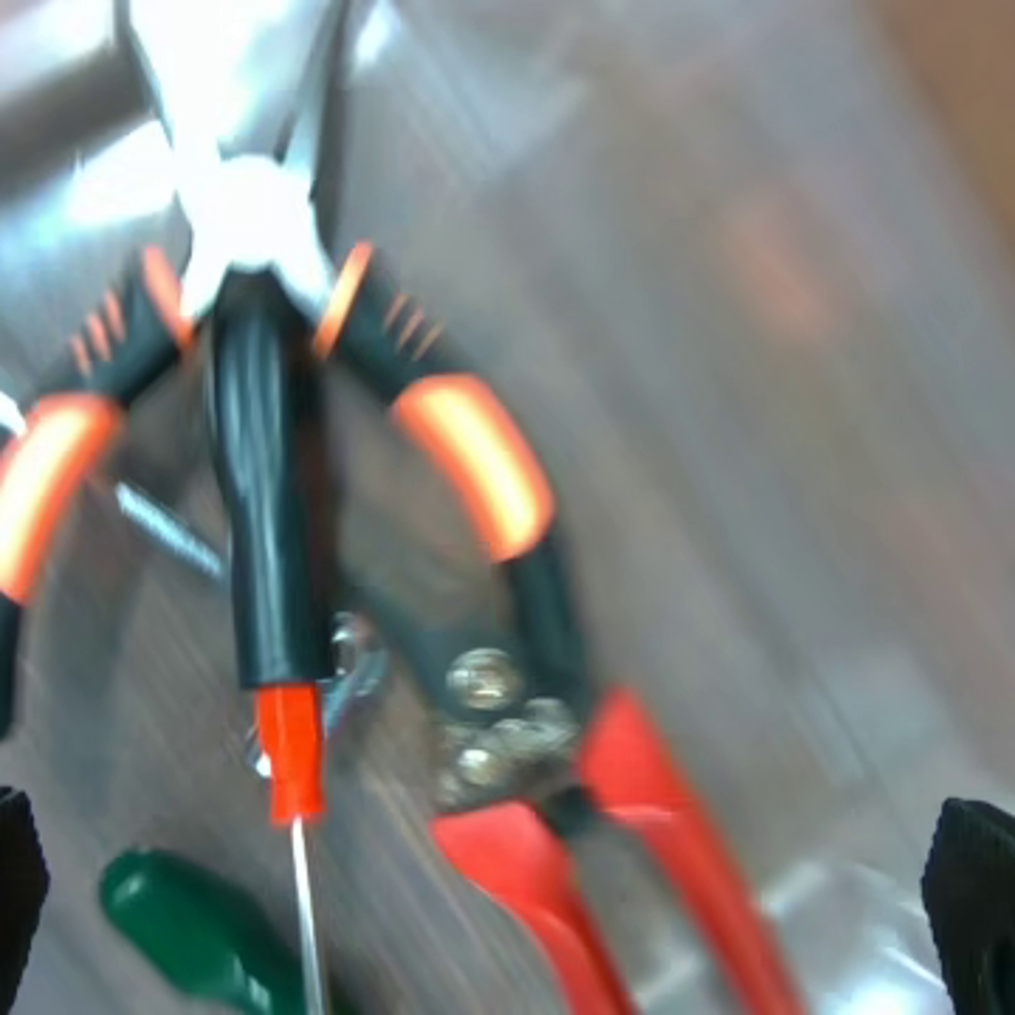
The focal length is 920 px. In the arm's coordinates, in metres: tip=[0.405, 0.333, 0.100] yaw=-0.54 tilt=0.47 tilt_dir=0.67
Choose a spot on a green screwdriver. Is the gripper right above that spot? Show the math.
Green screwdriver: at (193, 920)
Spot straight below the gripper: (400, 676)
Offset right in the image ≈ -0.041 m
Offset up in the image ≈ -0.047 m
Image right, in the arm's axes = (cos(yaw), sin(yaw)) = (cos(-0.54), sin(-0.54)) = (0.858, -0.514)
Image up, in the arm's axes = (-sin(yaw), cos(yaw)) = (0.514, 0.858)
Move = offset right · image right + offset up · image up = -0.041 · (0.858, -0.514) + (-0.047) · (0.514, 0.858) = (-0.059, -0.019) m
Goal = tip + move = (0.405, 0.333) + (-0.059, -0.019) = (0.346, 0.314) m
Distance to move = √((-0.059)² + (-0.019)²) = 0.062 m
Lined up (within 0.02 m)? 0.062 ≥ 0.02, so no
